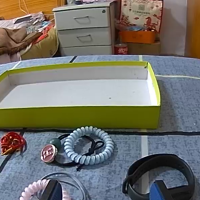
### I want to know how far the white floor at (72, 91) is from the camera. Answer in inches.
13.2 inches

### What's the range from the camera to the point at (58, 193) (inches)?
4.0 inches

### Distance of the round pink metal charm at (49, 152) from the lens (inches)?
8.1 inches

### Find the distance between the point at (9, 38) and the camera. Answer in inches.
45.5 inches

### Can you estimate how far the white floor at (72, 91) is from the round pink metal charm at (49, 152) (inches)?
5.8 inches

### Can you tell me whether the point at (160, 79) or the point at (146, 148) is closer to the camera?
the point at (146, 148)

### In three-dimensional space, how far apart are the point at (127, 142) and the point at (58, 193) (inches)?
5.3 inches

